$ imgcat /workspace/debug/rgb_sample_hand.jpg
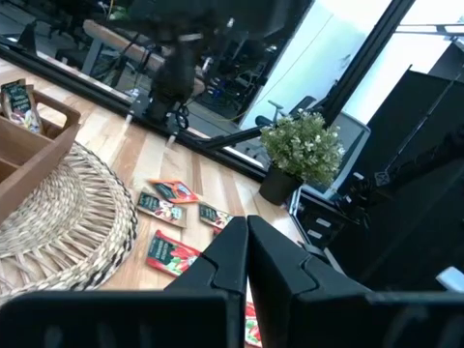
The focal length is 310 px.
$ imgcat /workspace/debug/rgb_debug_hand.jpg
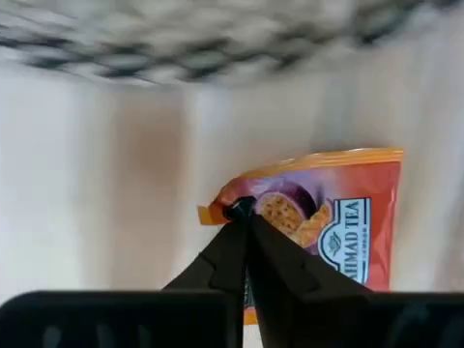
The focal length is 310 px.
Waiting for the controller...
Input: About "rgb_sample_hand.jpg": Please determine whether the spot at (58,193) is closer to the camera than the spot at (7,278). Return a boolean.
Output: False
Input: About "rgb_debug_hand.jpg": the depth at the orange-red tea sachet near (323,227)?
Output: 4.3 in.
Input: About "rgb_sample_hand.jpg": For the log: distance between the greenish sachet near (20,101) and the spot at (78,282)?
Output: 9.2 in.
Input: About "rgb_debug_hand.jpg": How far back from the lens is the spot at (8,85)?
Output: 4.3 in.
